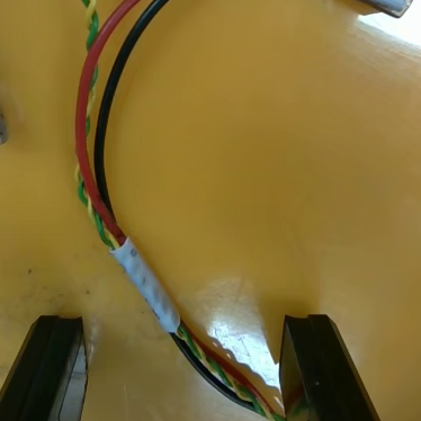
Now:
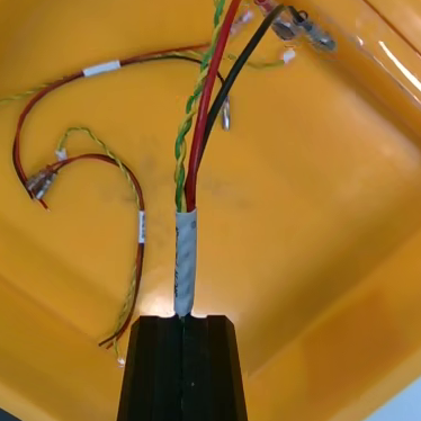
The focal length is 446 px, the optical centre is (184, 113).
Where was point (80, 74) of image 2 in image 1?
out of view
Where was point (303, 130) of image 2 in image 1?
[247, 78]
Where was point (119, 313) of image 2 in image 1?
out of view
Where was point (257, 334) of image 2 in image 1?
out of view
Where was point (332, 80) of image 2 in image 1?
out of view
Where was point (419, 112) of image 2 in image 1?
out of view
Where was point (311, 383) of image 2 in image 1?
out of view
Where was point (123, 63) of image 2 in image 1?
out of view
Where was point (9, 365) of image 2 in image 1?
out of view
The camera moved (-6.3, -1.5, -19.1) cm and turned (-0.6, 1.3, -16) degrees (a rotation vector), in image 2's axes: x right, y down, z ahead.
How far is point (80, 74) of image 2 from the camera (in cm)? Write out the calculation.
Same point in image 1: out of view, so can't triangulate
Depth by eye ≈ 26.8 cm
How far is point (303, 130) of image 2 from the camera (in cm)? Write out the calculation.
Same point in image 1: (247, 78)
Lens distortion: small
Corrected for the turn = (247, 78) rotated by (0.6, -1.3, 16) degrees = (245, 91)
Disparity in x = 245 − 303 = -58 px
Pixels from centre = 245 − 184 = 61 px
Depth = (focal length × move right − pixels from centre × move ahead) / disparity = (446 × (-6.3) − 61 × (-19.1)) / (-58) = (-2809.8 − (-1165.1)) / (-58) = -1644.7 / (-58) = 28.4 cm
